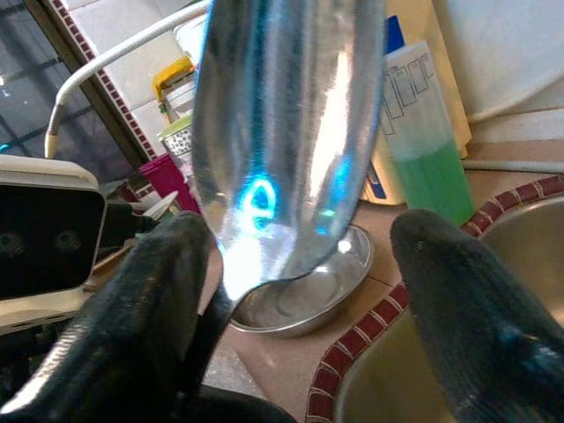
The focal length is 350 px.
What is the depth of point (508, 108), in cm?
40.3
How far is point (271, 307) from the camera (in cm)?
36.5
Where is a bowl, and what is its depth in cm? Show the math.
Pixel: (286, 308)
Opposite edges: (252, 332), (373, 251)
Apparent size = √((373 - 252)² + (332 - 251)²) = 146 px
Physical size ≈ 13.5 cm
Depth = focal length × physical size / apparent size = 350 × 13.5 / 146 = 32.4 cm
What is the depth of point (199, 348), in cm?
8.2
